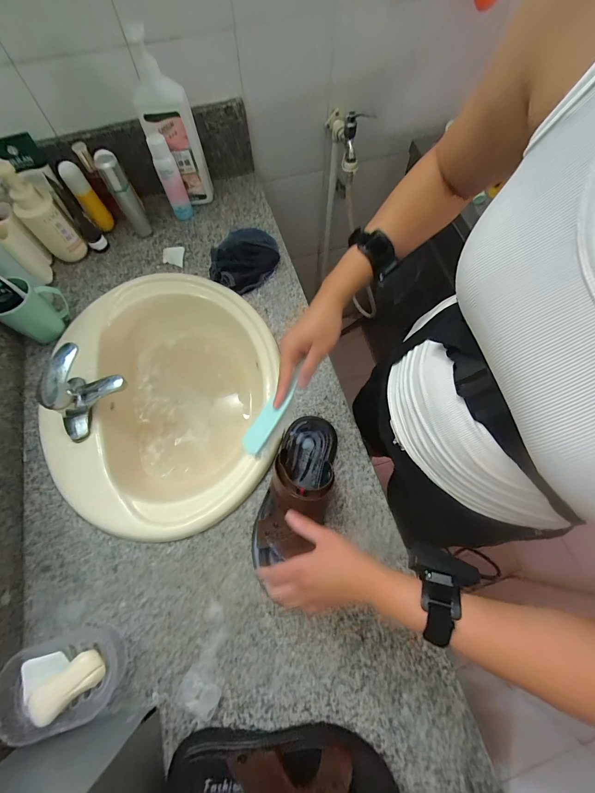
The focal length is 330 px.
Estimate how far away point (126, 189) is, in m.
0.667
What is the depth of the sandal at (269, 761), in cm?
37.9
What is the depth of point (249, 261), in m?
0.672
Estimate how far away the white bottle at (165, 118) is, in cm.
66.5
